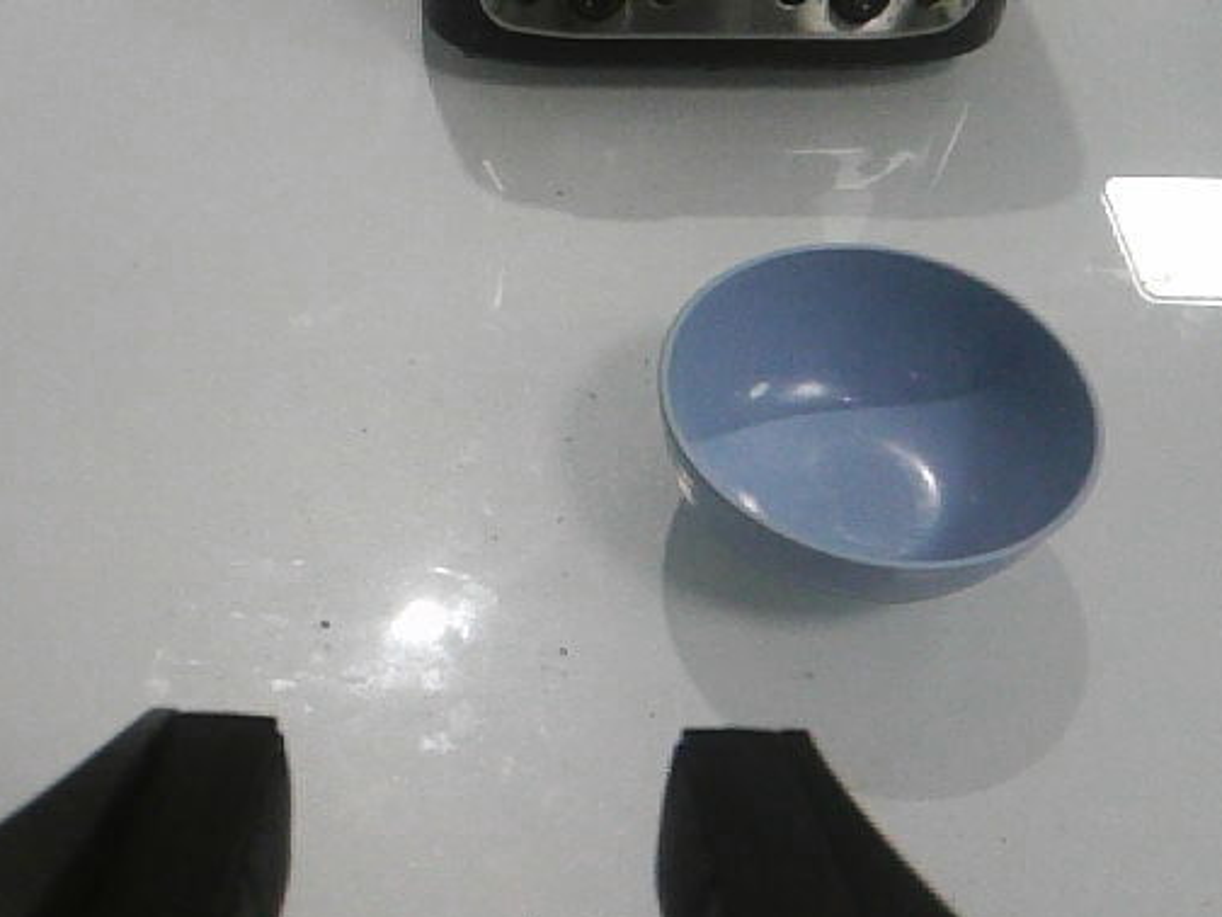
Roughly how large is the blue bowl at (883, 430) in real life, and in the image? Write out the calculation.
Physical size ≈ 13.1 cm
Edge pixels: (660, 380), (1095, 467)
Apparent size = √((1095 − 660)² + (467 − 380)²) = 444 px
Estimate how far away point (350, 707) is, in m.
0.372
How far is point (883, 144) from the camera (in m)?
0.534
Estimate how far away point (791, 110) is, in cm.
54.8
